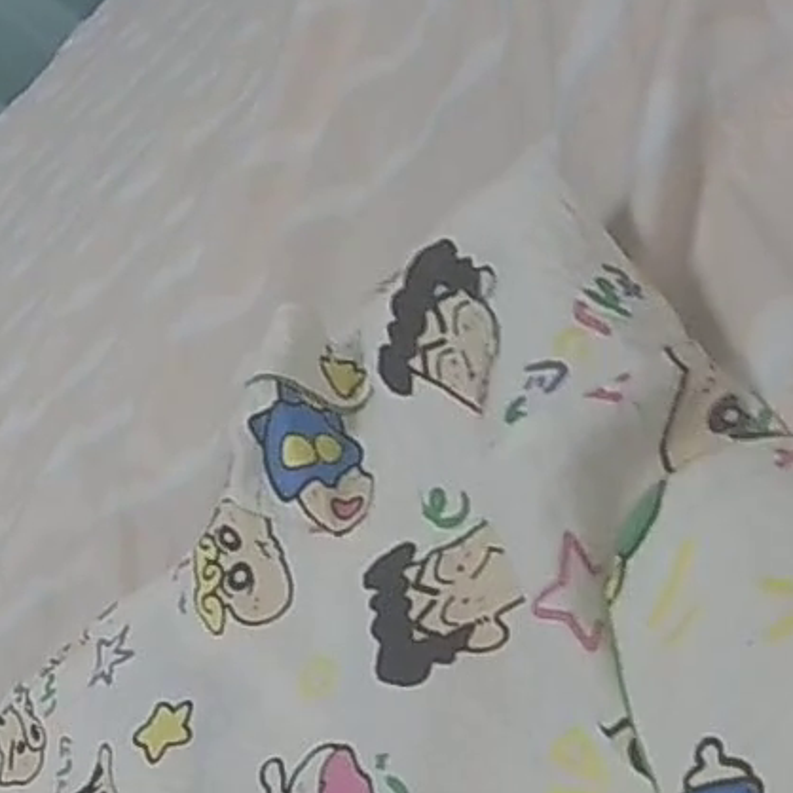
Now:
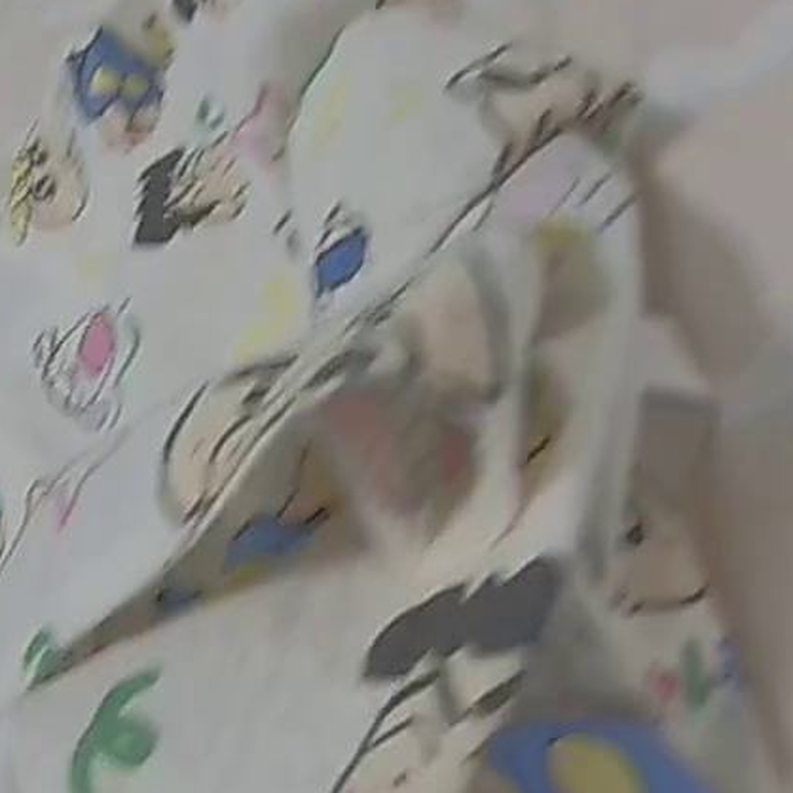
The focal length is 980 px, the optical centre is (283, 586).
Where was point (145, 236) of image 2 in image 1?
[390, 667]
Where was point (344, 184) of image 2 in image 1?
[715, 709]
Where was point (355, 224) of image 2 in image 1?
[741, 768]
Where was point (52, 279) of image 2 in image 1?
[266, 692]
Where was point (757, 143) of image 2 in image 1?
out of view
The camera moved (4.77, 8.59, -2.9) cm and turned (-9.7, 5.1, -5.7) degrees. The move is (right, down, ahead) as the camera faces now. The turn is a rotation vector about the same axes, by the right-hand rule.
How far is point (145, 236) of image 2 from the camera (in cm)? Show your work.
Same point in image 1: (390, 667)
Lens distortion: too large to triangulate
Depth ≈ 28.9 cm
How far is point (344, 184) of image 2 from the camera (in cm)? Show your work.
Same point in image 1: (715, 709)
Lens distortion: too large to triangulate
Depth ≈ 20.0 cm
